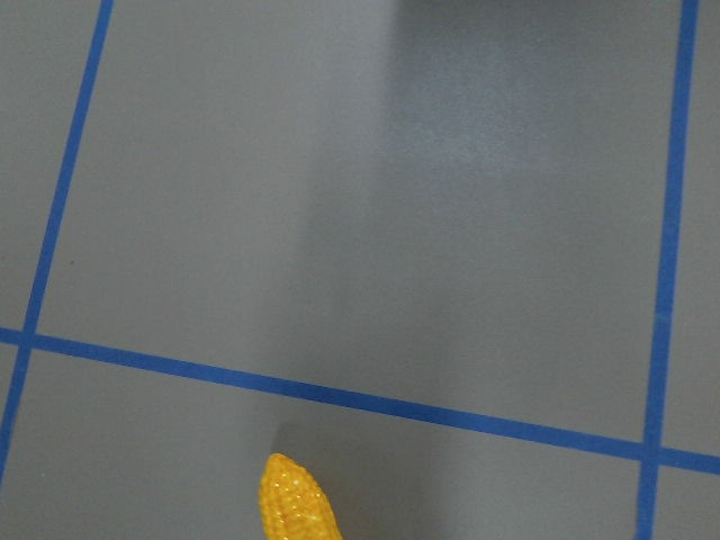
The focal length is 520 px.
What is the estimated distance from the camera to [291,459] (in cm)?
32.3

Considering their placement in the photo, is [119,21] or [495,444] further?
[119,21]

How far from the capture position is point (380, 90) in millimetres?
345

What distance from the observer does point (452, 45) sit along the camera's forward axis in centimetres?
34.2

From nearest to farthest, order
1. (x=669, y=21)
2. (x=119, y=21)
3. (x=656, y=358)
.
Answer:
(x=656, y=358)
(x=669, y=21)
(x=119, y=21)

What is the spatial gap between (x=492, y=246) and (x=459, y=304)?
1.63 inches

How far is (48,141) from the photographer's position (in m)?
0.371

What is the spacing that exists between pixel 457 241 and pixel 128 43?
0.896 ft

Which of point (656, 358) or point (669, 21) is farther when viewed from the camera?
point (669, 21)

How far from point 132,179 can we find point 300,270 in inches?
5.38

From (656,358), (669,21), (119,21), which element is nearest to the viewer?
(656,358)

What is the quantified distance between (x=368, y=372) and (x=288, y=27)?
0.240m

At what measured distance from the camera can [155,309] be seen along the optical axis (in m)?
0.346

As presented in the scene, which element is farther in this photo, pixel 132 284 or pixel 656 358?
pixel 132 284

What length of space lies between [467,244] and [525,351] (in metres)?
0.074

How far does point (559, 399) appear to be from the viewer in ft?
1.013

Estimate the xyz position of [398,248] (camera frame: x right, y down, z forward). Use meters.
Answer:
(0.025, -0.013, 0.331)

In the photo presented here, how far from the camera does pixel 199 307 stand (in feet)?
1.123

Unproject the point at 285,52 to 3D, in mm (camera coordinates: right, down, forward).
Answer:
(-52, -148, 356)

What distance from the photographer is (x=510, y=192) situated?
32.6 cm

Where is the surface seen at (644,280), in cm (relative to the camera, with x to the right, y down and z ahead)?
(17.0, 0.8, 31.1)

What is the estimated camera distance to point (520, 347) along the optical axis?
0.315 metres

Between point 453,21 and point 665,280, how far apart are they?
21.2 centimetres
